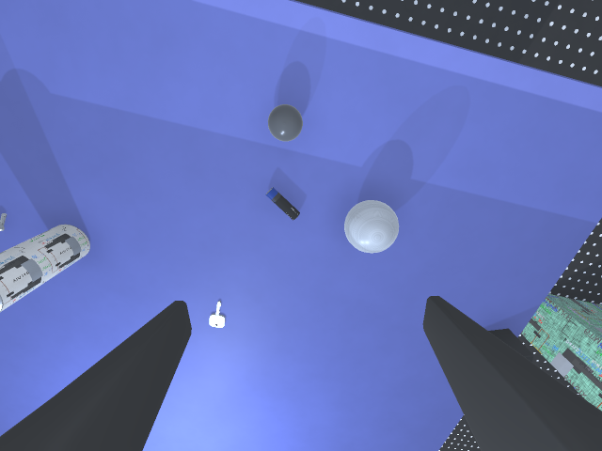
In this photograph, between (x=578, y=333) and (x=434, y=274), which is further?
(x=578, y=333)

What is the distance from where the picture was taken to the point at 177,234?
1.290ft

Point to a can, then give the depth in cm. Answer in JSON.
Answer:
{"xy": [39, 261], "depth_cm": 32.1}

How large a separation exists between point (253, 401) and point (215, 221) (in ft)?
1.219

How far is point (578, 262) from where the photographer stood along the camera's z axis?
1.200 meters

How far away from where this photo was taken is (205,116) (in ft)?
1.091

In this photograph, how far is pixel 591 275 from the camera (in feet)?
4.018

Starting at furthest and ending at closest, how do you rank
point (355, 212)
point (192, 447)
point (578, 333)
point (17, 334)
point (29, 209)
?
point (578, 333) → point (192, 447) → point (17, 334) → point (29, 209) → point (355, 212)

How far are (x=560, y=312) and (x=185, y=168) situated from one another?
1.522m

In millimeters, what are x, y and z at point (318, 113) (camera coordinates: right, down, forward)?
(21, -134, 330)

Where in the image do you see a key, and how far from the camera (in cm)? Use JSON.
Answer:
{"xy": [217, 318], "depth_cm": 44.6}

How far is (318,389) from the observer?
0.513m

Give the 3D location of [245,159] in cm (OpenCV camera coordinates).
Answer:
(-7.0, -8.4, 35.2)

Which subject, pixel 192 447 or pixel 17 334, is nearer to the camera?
pixel 17 334

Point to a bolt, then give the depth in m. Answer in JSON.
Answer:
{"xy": [2, 221], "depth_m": 0.382}

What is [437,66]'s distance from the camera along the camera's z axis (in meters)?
0.310

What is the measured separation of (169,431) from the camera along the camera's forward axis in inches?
22.23

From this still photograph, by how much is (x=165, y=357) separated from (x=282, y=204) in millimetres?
281

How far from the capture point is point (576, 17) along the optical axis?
34.03 inches

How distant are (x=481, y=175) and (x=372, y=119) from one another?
16.0 cm

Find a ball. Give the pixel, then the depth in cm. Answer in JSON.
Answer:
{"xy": [285, 122], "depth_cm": 29.7}

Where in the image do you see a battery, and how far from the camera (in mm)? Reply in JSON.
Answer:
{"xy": [282, 203], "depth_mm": 359}
